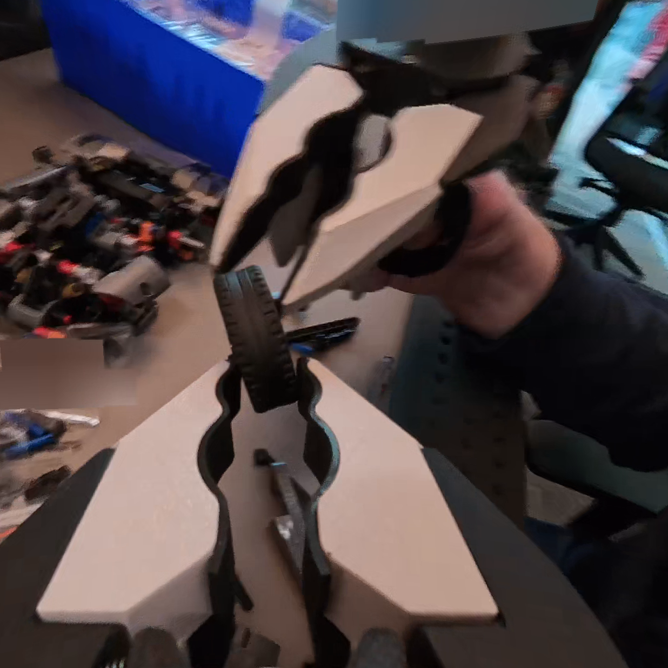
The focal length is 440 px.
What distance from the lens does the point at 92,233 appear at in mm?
261

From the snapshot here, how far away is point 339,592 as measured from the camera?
0.06 meters

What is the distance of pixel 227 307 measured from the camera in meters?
0.11

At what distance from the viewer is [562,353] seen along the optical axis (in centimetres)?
32.2

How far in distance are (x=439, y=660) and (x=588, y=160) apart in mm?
2515

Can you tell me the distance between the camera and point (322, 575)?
65 millimetres

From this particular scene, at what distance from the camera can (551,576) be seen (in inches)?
2.67

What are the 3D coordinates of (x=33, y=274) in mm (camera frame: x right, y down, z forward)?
(-176, -35, 239)

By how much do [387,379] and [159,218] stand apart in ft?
0.66

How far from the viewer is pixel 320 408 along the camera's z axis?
0.10 m

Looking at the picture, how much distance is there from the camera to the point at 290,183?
6.40 inches

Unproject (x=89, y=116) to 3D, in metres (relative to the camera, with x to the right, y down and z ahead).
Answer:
(-0.255, -0.220, 0.457)

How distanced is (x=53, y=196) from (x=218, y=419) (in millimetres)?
229

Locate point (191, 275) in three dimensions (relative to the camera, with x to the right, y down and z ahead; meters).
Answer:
(-0.115, -0.044, 0.341)

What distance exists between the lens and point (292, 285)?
0.13m
